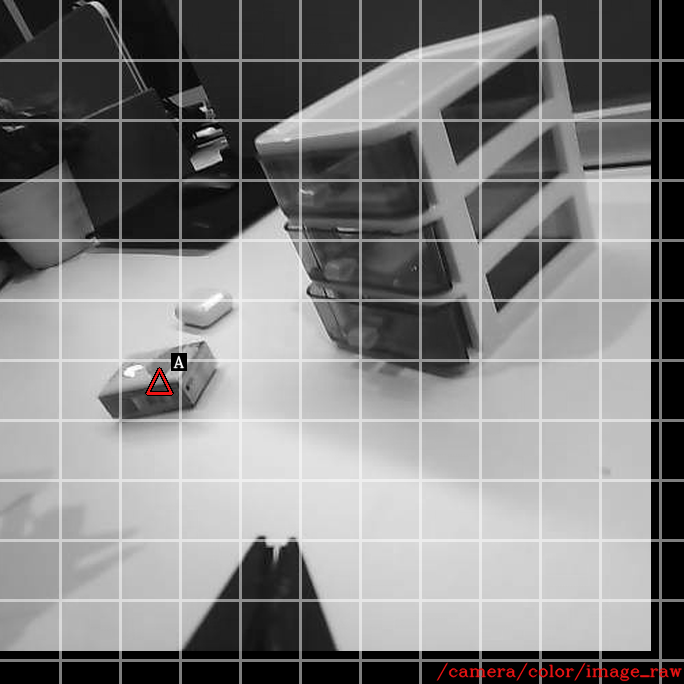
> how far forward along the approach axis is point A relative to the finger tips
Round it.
0.30m.
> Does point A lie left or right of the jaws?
Left.
